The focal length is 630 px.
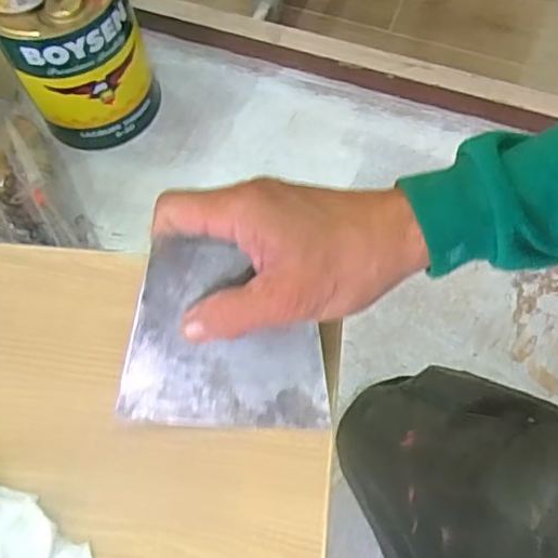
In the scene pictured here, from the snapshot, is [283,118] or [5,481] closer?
[5,481]

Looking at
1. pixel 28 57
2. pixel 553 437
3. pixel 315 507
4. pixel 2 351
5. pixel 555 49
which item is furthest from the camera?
pixel 555 49

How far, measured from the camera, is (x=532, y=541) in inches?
15.64

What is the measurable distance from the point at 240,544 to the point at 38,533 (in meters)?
0.099

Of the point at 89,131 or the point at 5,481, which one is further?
the point at 89,131

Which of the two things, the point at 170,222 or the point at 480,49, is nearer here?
the point at 170,222

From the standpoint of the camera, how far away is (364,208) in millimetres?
285

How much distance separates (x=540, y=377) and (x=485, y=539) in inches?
12.50

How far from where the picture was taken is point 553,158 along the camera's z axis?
28.0 centimetres

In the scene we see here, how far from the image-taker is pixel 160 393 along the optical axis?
326 millimetres

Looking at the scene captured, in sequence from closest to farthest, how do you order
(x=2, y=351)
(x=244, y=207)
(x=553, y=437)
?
(x=244, y=207) < (x=2, y=351) < (x=553, y=437)

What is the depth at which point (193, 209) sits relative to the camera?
0.292 metres

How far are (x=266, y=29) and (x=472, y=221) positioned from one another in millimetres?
675

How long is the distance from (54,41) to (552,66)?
1.053 meters

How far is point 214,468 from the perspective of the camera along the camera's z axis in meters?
0.325

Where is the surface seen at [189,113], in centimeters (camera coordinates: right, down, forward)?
(-12.4, -23.1, 87.1)

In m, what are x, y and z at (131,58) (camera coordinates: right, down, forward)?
(-0.178, -0.265, 0.755)

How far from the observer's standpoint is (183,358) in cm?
32.2

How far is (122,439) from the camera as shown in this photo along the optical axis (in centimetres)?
33.3

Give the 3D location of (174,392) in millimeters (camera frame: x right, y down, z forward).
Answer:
(-53, 57, 326)

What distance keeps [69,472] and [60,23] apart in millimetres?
537

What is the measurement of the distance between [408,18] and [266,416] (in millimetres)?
1249

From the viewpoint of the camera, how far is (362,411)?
1.867 feet
